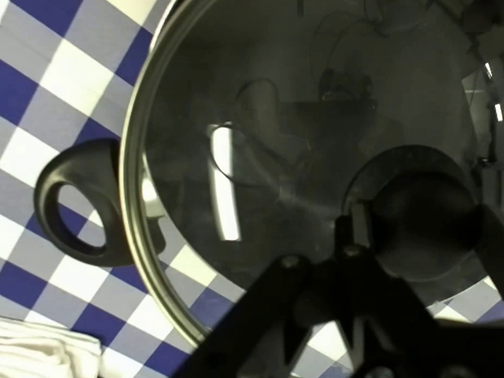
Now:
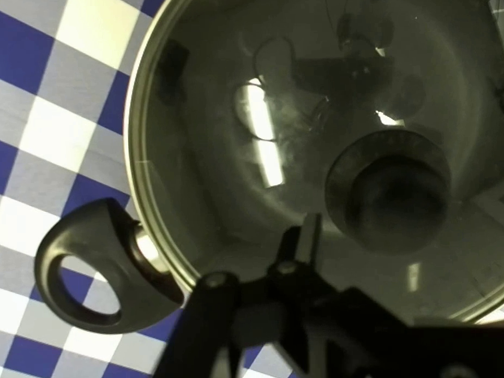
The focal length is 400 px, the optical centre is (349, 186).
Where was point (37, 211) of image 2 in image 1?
[45, 147]
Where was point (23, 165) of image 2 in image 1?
[41, 100]
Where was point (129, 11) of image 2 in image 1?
out of view
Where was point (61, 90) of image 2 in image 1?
[87, 38]
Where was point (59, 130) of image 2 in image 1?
[79, 74]
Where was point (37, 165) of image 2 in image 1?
[53, 103]
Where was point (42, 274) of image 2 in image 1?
[41, 197]
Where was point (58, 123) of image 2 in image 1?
[79, 67]
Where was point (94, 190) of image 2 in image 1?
[100, 132]
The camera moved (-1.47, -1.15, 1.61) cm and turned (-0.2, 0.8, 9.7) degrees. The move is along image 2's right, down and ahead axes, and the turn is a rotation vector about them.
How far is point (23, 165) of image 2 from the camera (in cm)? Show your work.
Same point in image 1: (41, 100)
Lens distortion: small
Without the rotation = (41, 100) rotated by (0.2, -0.8, -9.7) degrees = (21, 152)
Shift in y = 152 − 165 = -13 px
Pixels from centre = 152 − 186 = -34 px
Depth = (focal length × move down − pixels from centre × move ahead) ÷ shift = (400 × (-1.15) − (-34) × 1.61) ÷ (-13) = (-460 − (-54.74)) ÷ (-13) = -405.26 ÷ (-13) = 31.2 cm
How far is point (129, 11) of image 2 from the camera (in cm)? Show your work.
Same point in image 1: out of view, so can't triangulate
Depth by eye ≈ 28.6 cm
